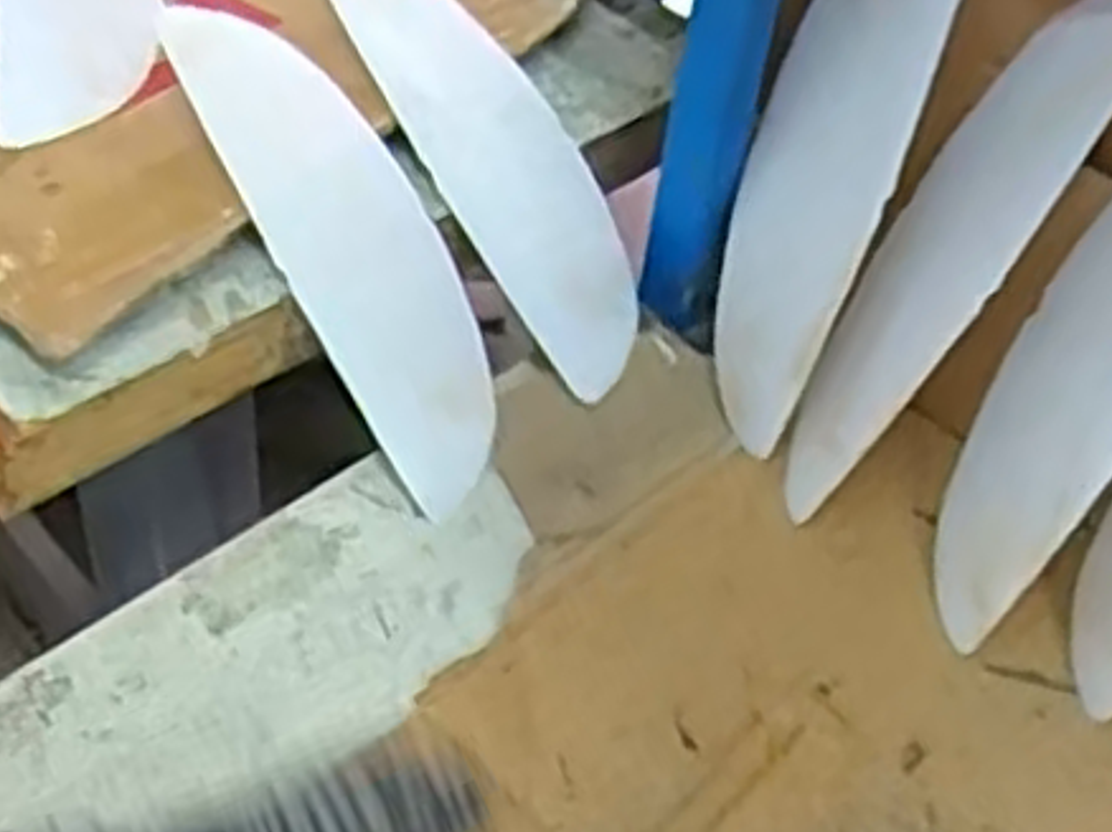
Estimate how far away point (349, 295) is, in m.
0.620
